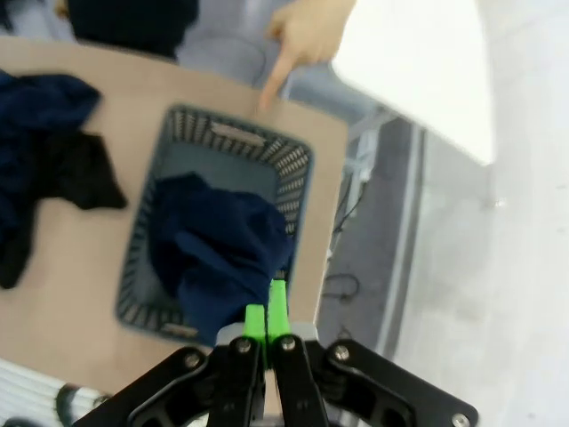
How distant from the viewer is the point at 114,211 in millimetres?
468

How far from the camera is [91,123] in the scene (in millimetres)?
460

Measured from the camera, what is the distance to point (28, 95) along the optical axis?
36.3 centimetres

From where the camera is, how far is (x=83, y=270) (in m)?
0.443

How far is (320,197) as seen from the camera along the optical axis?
60.0 cm

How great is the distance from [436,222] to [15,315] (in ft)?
5.716

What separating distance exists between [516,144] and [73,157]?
1.615m

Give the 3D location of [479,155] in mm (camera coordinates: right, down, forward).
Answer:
(563, -195, 801)

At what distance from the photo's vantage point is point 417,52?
0.746 metres

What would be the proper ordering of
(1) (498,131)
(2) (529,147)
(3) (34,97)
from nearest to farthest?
(3) (34,97) < (2) (529,147) < (1) (498,131)

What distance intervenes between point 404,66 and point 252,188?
52.3 cm

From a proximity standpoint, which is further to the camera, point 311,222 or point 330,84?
point 330,84

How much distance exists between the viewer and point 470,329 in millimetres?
1208

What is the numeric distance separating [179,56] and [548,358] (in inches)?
80.99

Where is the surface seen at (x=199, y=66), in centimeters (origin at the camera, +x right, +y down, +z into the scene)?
(-41.4, -76.5, 141.8)

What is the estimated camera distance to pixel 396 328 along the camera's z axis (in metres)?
1.627

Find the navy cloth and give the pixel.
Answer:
(223, 250)

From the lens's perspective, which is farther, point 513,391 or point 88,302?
point 513,391
